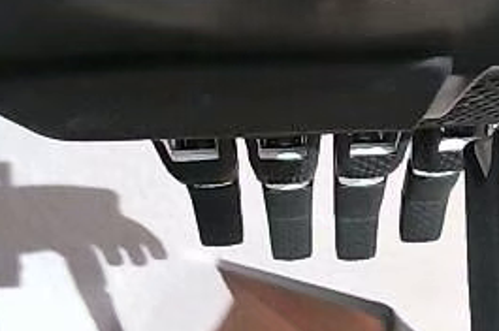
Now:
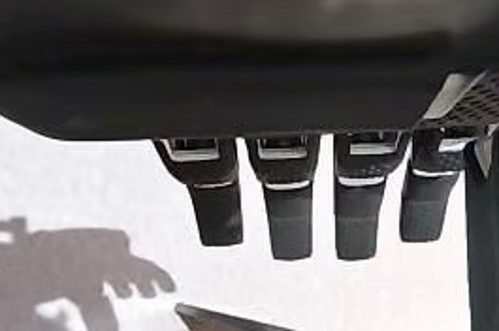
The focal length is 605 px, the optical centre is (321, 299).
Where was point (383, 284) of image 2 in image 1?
[410, 269]
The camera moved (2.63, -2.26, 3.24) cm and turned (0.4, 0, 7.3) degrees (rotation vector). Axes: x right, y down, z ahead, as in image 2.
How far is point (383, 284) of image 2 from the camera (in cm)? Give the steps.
Same point in image 1: (410, 269)
Lens distortion: small
Corrected for the turn = (410, 269) rotated by (-0.4, 0, -7.3) degrees = (406, 262)
Parallax in x = 406 − 383 = 23 px
Pixels from centre = 406 − 321 = 85 px
Depth = (focal length × move right − pixels from centre × move ahead) ÷ parallax = (605 × 2.63 − 85 × 3.24) ÷ 23 = (1591.15 − 275.4) ÷ 23 = 1315.75 ÷ 23 = 57.2 cm
